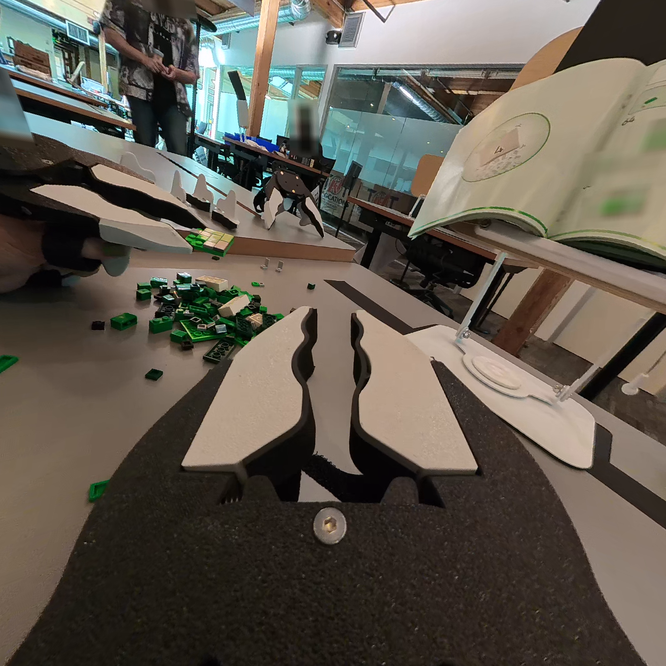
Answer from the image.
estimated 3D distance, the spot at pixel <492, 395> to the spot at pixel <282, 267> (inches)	14.4
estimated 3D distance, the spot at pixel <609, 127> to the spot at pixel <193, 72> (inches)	140.2
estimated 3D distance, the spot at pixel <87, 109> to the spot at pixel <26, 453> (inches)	107.6
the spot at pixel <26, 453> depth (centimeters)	13.8
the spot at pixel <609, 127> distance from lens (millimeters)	266
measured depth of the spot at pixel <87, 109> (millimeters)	1850
